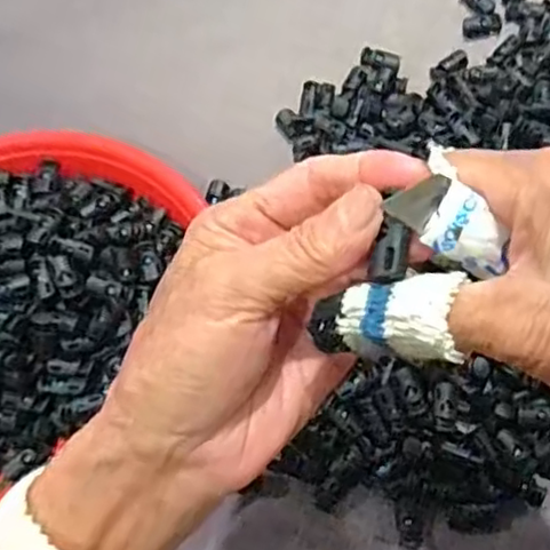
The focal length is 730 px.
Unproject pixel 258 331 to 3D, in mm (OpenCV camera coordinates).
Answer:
(-4, 17, 215)

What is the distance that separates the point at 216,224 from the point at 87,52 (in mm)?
385

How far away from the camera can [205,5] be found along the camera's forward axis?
57.1cm

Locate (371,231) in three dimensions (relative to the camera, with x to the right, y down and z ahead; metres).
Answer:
(0.029, -0.013, 0.212)

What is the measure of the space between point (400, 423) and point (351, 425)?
2.8 cm

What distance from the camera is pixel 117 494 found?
23.5cm

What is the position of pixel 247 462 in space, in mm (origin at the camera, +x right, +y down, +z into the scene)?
(-8, 60, 233)

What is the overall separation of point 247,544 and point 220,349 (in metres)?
0.24

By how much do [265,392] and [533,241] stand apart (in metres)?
0.10

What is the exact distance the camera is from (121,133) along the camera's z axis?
0.56 meters

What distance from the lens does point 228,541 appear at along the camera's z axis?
419 mm

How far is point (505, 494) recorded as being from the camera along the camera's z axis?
0.40m

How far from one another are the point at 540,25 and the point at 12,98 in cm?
38.6

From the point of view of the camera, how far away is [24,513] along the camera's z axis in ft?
0.80

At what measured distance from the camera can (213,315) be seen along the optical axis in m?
0.21

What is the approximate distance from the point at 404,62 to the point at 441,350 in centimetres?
35.9

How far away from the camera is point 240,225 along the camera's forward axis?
0.777ft

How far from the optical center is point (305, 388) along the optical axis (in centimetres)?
24.5
